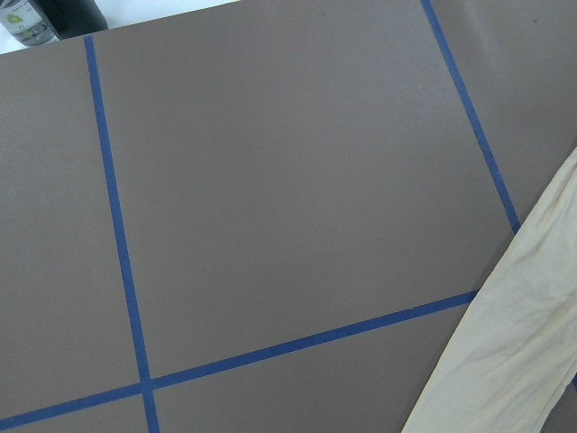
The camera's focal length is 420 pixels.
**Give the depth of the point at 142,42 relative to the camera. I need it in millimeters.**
The depth is 486 millimeters.

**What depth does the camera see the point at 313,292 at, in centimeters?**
Close to 41.9 centimeters.

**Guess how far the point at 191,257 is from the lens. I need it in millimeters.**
Roughly 426 millimeters.

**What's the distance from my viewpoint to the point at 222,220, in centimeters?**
Around 43.6 centimeters.

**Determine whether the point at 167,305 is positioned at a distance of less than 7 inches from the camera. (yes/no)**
No.

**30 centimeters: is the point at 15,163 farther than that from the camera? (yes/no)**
Yes.

